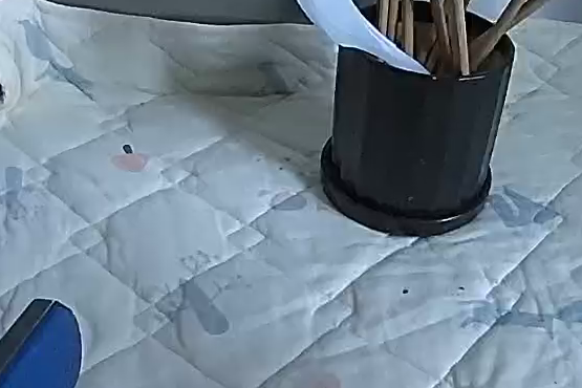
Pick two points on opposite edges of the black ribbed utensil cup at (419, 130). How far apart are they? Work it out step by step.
Actual size: about 9.6 cm
Endpoints: (334, 116), (494, 143)
Apparent size = sqrt((494 - 334)^2 + (143 - 116)^2) = 162 px
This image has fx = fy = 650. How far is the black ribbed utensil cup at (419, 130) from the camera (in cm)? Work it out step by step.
Depth = focal length * actual size / apparent size = 650 * 9.6 / 162 = 38.5 cm
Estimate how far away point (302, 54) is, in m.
0.507
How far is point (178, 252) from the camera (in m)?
0.355
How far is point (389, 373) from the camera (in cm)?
29.6
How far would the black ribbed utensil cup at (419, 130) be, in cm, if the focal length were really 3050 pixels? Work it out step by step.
Depth = focal length * actual size / apparent size = 3050 * 9.6 / 162 = 180.7 cm
